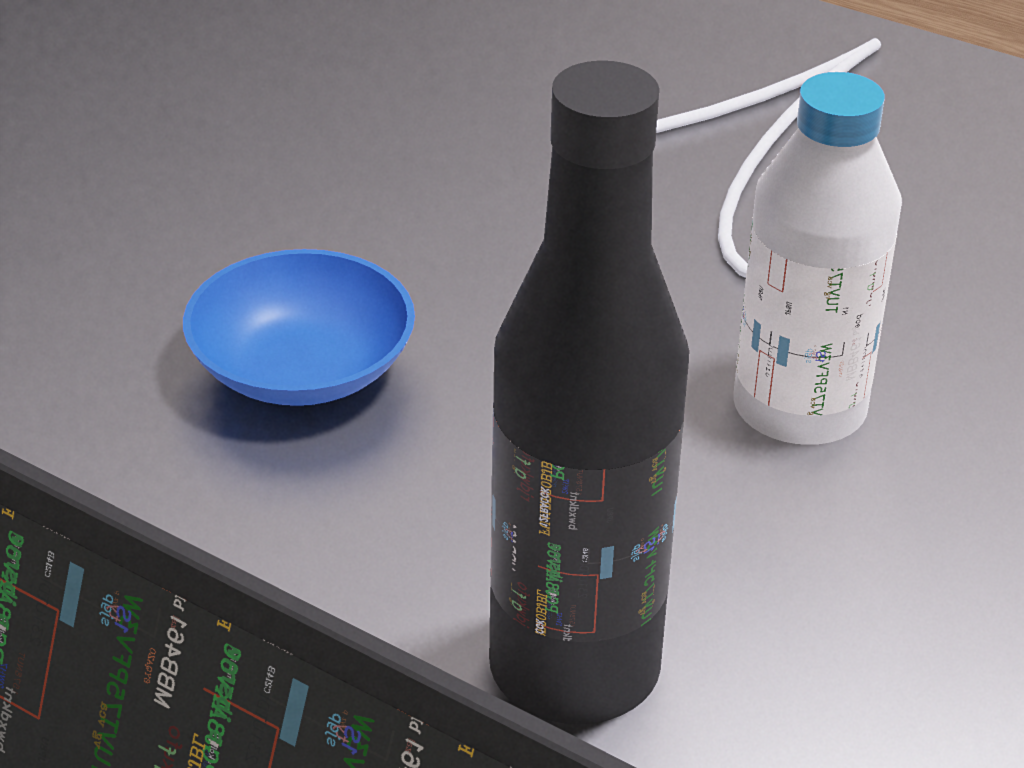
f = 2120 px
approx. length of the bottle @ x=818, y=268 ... 149 mm
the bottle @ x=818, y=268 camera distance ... 774 mm
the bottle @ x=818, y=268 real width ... 52 mm
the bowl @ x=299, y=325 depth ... 874 mm
